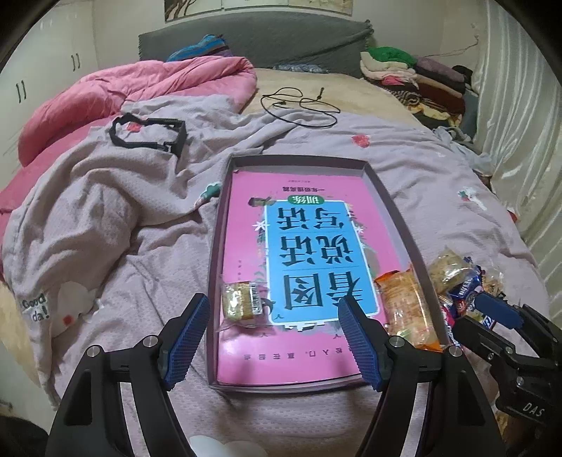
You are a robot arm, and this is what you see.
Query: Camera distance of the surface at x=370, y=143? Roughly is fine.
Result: 17 in
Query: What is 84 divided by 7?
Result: 84 divided by 7 is 12.
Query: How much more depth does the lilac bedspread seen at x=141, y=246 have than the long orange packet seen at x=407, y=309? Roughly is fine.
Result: 3 in
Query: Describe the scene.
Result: A shallow tray with a pink inside sits on a bed covered in rumpled grey fabric, holding a flat blue item and two wrapped packets. More packets lie to the right, with a dark cable and piled fabrics further back. Black gripper fingers show at the bottom corners.
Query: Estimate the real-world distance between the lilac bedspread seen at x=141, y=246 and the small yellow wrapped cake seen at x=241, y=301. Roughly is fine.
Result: 7 in
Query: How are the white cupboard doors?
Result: Shut
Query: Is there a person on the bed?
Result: No, nobody is on the bed.
